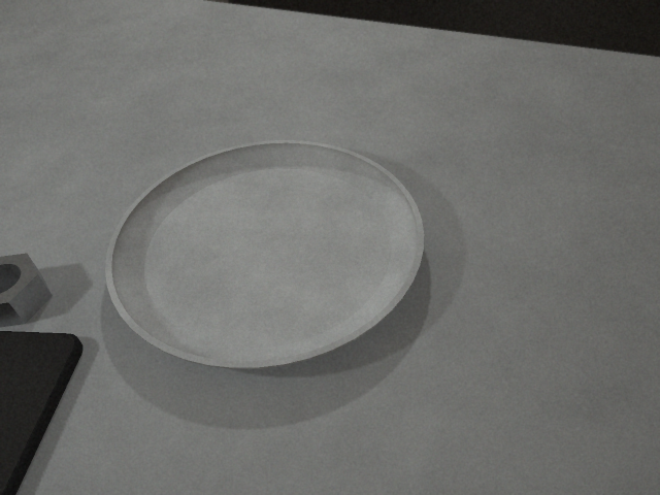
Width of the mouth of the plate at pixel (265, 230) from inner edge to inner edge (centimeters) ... 18.8
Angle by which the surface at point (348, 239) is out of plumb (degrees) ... 90
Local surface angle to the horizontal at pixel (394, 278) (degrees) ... 27
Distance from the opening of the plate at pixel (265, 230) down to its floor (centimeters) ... 1.2
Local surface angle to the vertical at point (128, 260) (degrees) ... 60
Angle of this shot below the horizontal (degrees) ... 46
